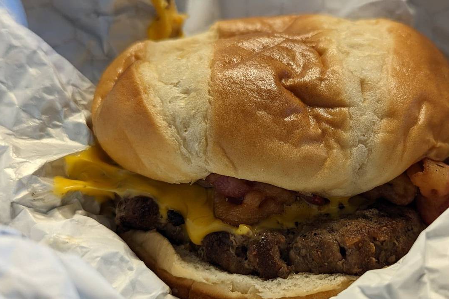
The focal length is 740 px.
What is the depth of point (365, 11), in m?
0.269
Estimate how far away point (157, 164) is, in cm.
21.7
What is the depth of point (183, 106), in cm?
21.2
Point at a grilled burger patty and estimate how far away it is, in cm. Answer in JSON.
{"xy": [292, 244], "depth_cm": 22.2}
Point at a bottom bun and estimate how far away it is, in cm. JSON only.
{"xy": [230, 285], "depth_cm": 22.1}
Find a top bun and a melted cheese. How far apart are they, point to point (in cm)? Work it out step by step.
Top bun: pixel (282, 103), depth ≈ 20.8 cm
Melted cheese: pixel (177, 197), depth ≈ 23.3 cm
Offset in the image plane ≈ 4.3 cm
Depth offset = 23.3 − 20.8 = 2.5 cm
Distance = √(offset in the image plane² + depth offset²) = √(4.3² + 2.5²) = 5.0 cm
